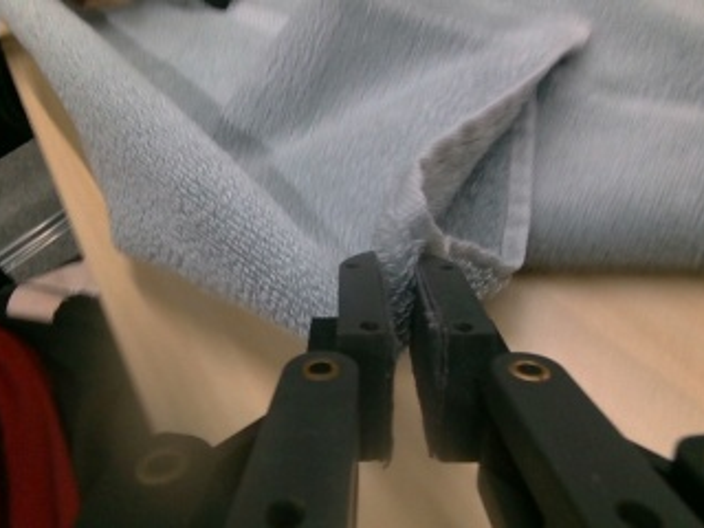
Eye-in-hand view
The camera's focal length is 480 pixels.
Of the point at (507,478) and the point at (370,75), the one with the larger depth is the point at (370,75).
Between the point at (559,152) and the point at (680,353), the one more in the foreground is the point at (680,353).
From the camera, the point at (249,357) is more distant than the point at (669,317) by 27 mm.
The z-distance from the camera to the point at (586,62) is 199 mm.
